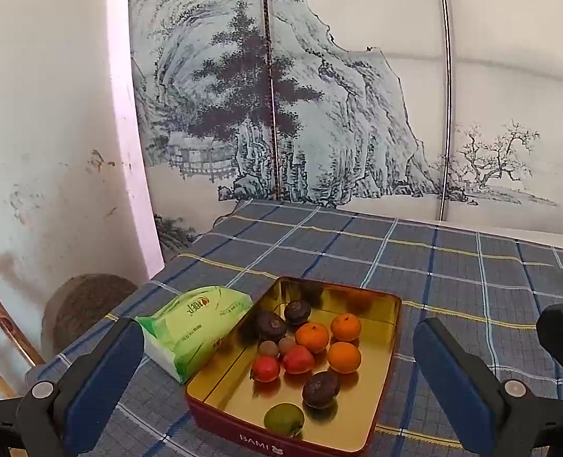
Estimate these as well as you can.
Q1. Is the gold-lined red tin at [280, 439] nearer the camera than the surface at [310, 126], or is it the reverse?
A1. The gold-lined red tin at [280, 439]

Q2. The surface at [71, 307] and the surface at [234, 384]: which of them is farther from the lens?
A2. The surface at [71, 307]

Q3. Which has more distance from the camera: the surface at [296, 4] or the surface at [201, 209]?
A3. The surface at [201, 209]

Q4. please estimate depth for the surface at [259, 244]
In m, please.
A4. About 0.670 m

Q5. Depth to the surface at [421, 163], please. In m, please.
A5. About 0.829 m

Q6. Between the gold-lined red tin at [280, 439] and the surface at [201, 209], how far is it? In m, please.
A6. About 0.925 m

